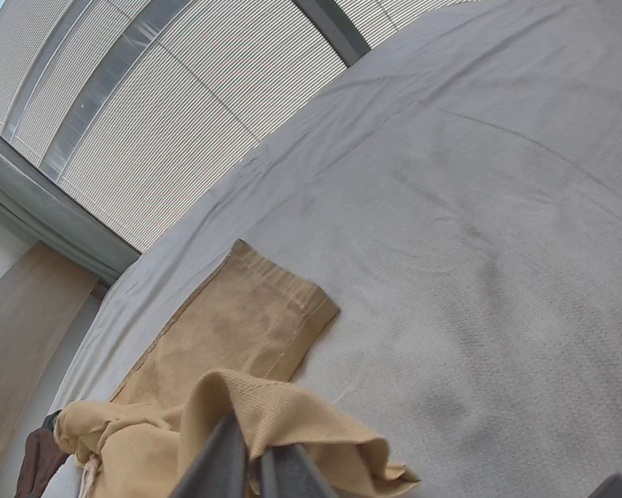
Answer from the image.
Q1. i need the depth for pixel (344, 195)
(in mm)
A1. 313 mm

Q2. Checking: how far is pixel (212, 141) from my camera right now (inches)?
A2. 41.7 in

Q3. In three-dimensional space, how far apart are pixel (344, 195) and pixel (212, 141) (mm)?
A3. 967 mm

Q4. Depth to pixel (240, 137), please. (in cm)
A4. 107.8 cm

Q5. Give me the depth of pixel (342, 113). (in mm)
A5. 533 mm

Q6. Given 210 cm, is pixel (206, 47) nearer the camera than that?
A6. yes

